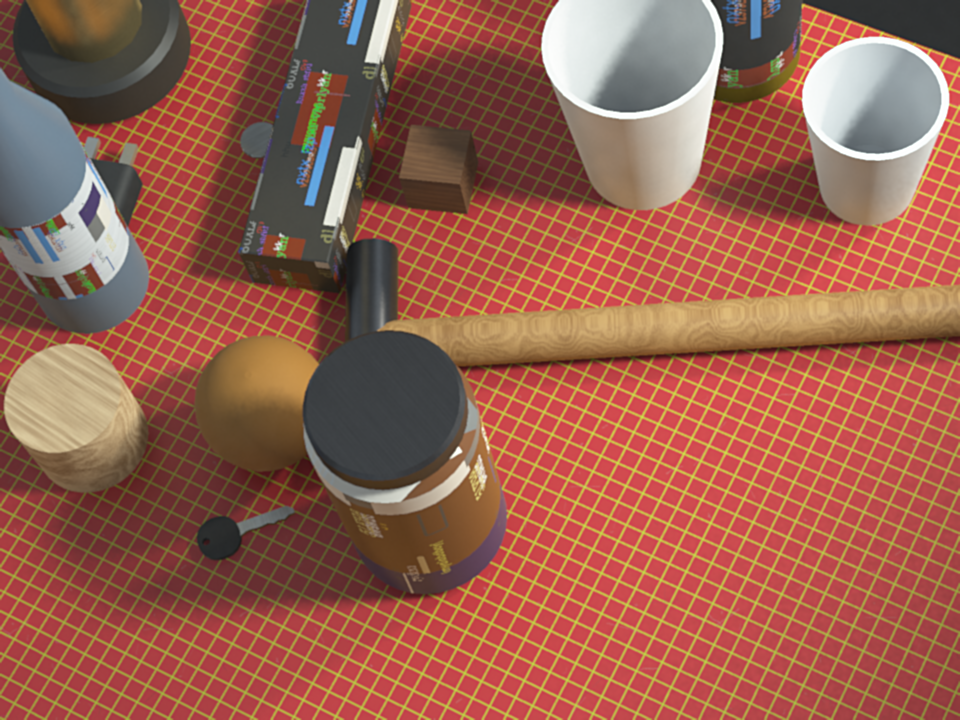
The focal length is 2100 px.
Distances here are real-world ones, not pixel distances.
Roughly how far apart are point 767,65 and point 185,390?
34.3cm

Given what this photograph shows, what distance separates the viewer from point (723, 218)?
1.082 metres

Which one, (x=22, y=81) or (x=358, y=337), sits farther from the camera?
(x=22, y=81)

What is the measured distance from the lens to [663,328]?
3.386 feet

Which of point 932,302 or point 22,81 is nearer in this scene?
point 932,302

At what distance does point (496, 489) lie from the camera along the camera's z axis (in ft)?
3.210

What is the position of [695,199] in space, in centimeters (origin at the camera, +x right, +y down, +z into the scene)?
(11.2, -8.3, 108.8)

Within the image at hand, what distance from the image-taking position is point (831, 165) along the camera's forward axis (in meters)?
1.018

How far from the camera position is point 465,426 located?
90.1 cm

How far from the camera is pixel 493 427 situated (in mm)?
1047

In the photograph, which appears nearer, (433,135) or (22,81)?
(433,135)

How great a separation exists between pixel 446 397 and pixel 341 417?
4.6 cm

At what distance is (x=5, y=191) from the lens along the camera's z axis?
96.8 cm

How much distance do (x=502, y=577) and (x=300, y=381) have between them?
13.6 cm

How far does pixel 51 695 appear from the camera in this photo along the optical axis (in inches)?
39.94

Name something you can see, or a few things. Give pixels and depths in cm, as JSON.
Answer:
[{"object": "key", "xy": [233, 532], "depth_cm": 103.6}, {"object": "block", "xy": [439, 169], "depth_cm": 107.7}]

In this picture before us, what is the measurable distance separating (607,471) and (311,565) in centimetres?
15.2

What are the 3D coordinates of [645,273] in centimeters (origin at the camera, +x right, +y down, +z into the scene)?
(8.5, -4.4, 107.3)
